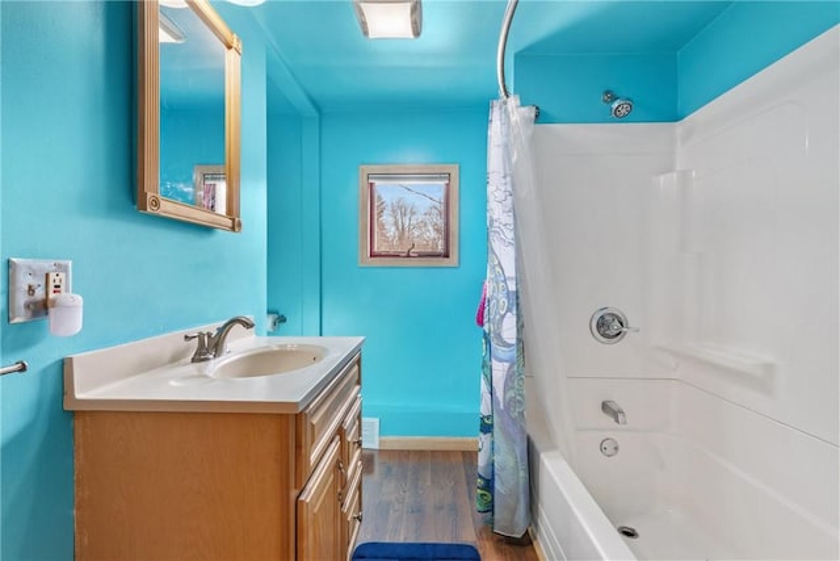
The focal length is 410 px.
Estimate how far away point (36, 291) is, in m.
0.785
